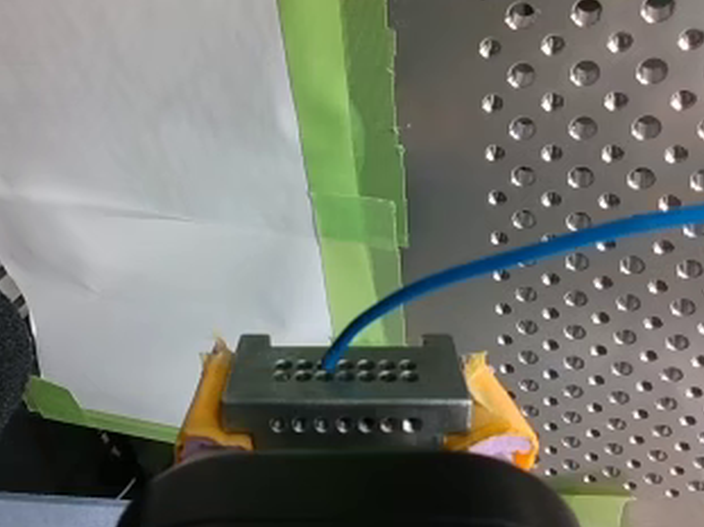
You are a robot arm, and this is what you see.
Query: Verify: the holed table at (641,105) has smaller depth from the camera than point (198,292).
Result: yes
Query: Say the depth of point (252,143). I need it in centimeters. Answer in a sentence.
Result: Seen from the camera, point (252,143) lies at a depth of 29.7 cm.
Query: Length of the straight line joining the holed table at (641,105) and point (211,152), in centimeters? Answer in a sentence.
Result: The estimated distance from point (211,152) to the holed table at (641,105) is 17.9 cm.
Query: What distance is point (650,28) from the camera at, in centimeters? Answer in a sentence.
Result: The z-distance from the camera to point (650,28) is 21.4 cm.
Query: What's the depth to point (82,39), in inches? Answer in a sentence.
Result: The estimated depth of point (82,39) from the camera is 11.8 in.
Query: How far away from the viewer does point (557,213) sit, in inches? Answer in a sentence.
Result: The z-distance from the camera to point (557,213) is 10.5 in.
